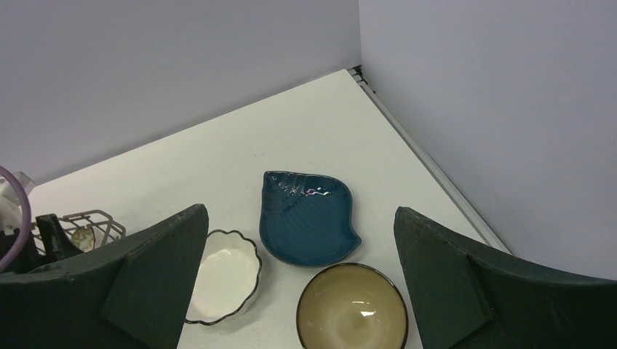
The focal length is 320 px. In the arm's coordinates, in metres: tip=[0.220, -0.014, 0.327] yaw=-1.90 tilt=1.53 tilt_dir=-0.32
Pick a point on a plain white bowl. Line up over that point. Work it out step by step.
Plain white bowl: pixel (230, 267)
Going straight down, the gripper lands at: (350, 341)
Error right in the image ≈ -0.180 m
Error up in the image ≈ 0.111 m
Image right, in the arm's axes = (cos(yaw), sin(yaw)) = (cos(-1.90), sin(-1.90)) = (-0.323, -0.946)
Image up, in the arm's axes = (-sin(yaw), cos(yaw)) = (0.946, -0.323)
Move = error right × image right + error up × image up = -0.180 × (-0.323, -0.946) + 0.111 × (0.946, -0.323) = (0.163, 0.134) m
Goal = tip + move = (0.220, -0.014) + (0.163, 0.134) = (0.383, 0.120) m
Distance to move = √(0.163² + 0.134²) = 0.211 m
Already lined up (within 0.02 m)? 0.211 ≥ 0.02, so no
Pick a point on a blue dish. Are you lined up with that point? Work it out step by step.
Blue dish: pixel (309, 236)
Going straight down, the gripper lands at: (350, 341)
Error right in the image ≈ -0.050 m
Error up in the image ≈ 0.149 m
Image right, in the arm's axes = (cos(yaw), sin(yaw)) = (cos(-1.90), sin(-1.90)) = (-0.323, -0.946)
Image up, in the arm's axes = (-sin(yaw), cos(yaw)) = (0.946, -0.323)
Move = error right × image right + error up × image up = -0.050 × (-0.323, -0.946) + 0.149 × (0.946, -0.323) = (0.157, -0.001) m
Goal = tip + move = (0.220, -0.014) + (0.157, -0.001) = (0.377, -0.015) m
Distance to move = √(0.157² + (-0.001)²) = 0.157 m
Lined up (within 0.02 m)? 0.157 ≥ 0.02, so no
